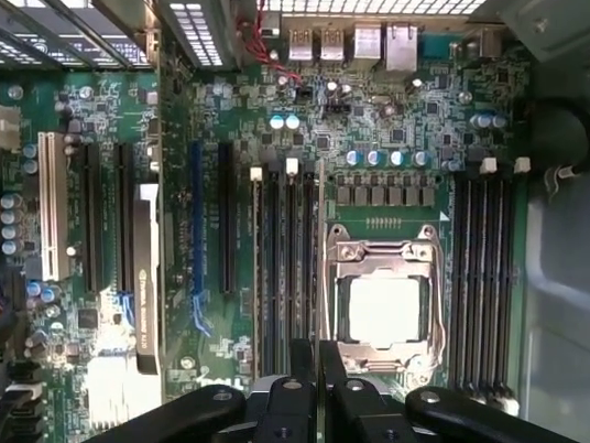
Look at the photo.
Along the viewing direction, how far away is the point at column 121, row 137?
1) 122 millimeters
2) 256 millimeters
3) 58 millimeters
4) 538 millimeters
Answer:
2)
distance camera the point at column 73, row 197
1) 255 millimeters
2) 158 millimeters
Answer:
1)
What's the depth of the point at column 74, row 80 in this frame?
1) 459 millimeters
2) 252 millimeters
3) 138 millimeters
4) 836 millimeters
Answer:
2)
